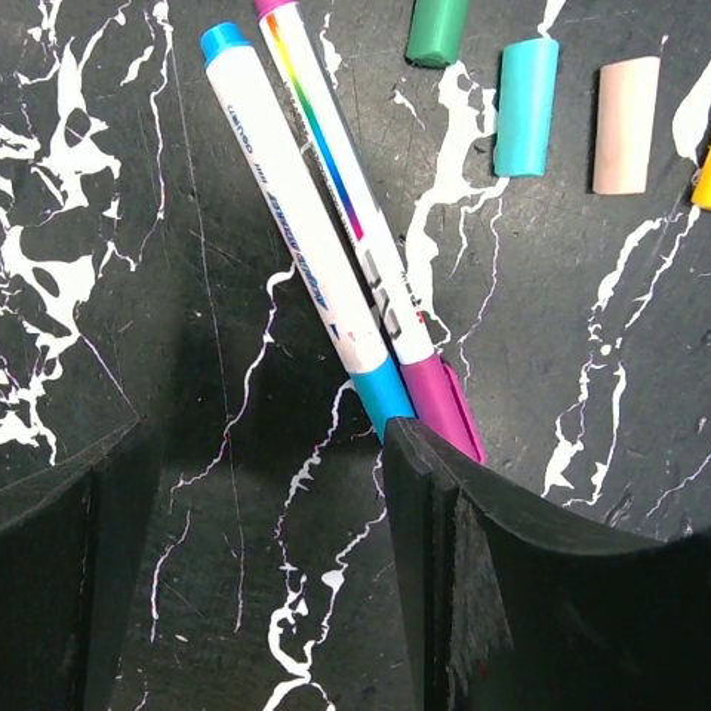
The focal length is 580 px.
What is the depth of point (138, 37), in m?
0.146
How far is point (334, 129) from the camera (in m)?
0.140
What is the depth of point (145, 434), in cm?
13.4
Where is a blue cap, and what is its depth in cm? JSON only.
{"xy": [528, 73], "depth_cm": 13.5}
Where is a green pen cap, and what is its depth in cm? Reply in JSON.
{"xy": [436, 48], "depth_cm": 13.4}
